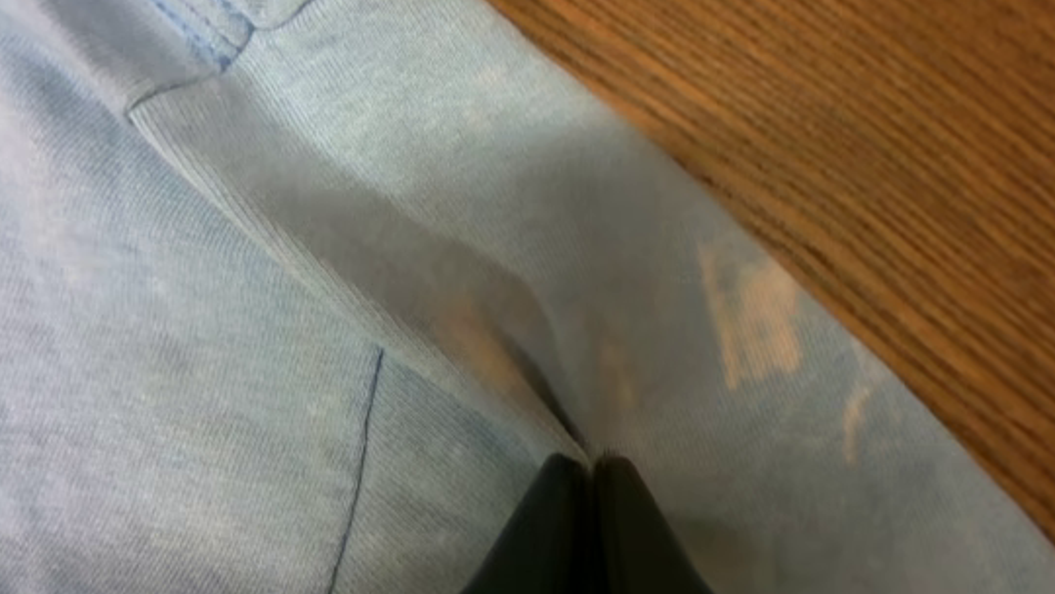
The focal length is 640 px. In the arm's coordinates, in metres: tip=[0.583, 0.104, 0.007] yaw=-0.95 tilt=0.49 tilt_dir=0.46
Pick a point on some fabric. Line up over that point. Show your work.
Fabric: at (354, 278)
Going straight down, the gripper lands at: (581, 474)
Gap right in the picture ≈ -0.035 m
Gap up in the picture ≈ 0.031 m
Picture right, in the arm's axes = (cos(yaw), sin(yaw)) = (cos(-0.95), sin(-0.95)) = (0.582, -0.813)
Picture up, in the arm's axes = (-sin(yaw), cos(yaw)) = (0.813, 0.582)
Move = gap right × picture right + gap up × picture up = -0.035 × (0.582, -0.813) + 0.031 × (0.813, 0.582) = (0.005, 0.046) m
Goal = tip + move = (0.583, 0.104) + (0.005, 0.046) = (0.588, 0.150) m
Length of the move = √(0.005² + 0.046²) = 0.046 m
Lined up to begin with (within 0.02 m)? 0.046 ≥ 0.02, so no
